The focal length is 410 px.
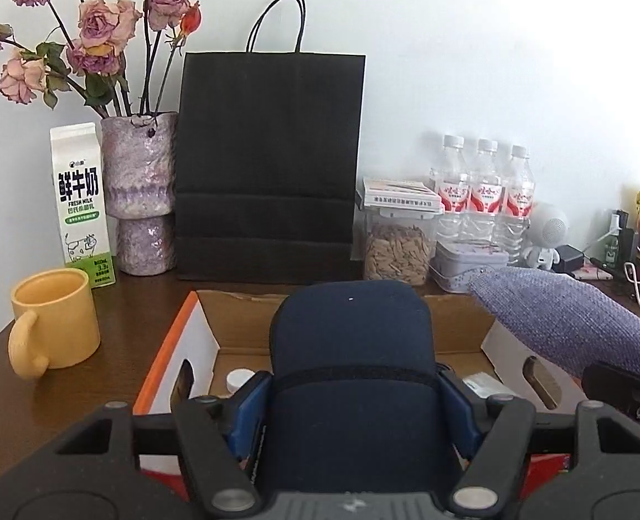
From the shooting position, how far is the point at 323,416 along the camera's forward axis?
12.4 cm

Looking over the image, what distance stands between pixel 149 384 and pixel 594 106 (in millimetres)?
841

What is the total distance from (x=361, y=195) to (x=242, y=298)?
23.5 cm

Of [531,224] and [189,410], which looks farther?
[531,224]

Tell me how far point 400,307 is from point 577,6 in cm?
78.7

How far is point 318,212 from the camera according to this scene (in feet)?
1.89

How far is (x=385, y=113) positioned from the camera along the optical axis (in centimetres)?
64.2

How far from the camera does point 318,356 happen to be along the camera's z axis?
146mm

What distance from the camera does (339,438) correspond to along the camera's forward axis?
4.58 inches

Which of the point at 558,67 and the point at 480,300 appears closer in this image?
the point at 480,300

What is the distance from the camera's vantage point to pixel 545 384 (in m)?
0.33

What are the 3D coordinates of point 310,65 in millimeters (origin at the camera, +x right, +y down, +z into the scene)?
(-16, -262, 516)

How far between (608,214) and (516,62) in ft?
1.23

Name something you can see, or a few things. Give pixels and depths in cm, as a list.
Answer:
- navy blue pouch (353,351): 14.6 cm
- black paper bag (270,168): 55.7 cm
- brown wooden worktop (137,320): 47.5 cm
- open cardboard box (192,345): 35.1 cm
- milk carton (80,201): 50.3 cm
- yellow mug (54,320): 34.8 cm

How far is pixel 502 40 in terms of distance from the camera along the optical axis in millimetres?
597

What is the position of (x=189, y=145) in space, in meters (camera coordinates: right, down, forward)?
(-0.184, -0.160, 0.544)

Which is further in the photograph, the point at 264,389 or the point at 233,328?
the point at 233,328

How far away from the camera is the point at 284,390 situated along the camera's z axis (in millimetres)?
136
